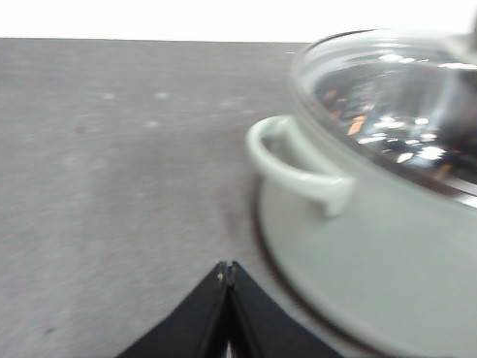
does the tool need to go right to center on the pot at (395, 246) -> Yes
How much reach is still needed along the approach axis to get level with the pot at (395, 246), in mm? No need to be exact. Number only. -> 85
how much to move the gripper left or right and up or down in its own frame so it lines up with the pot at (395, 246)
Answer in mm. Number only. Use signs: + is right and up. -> (85, -35)
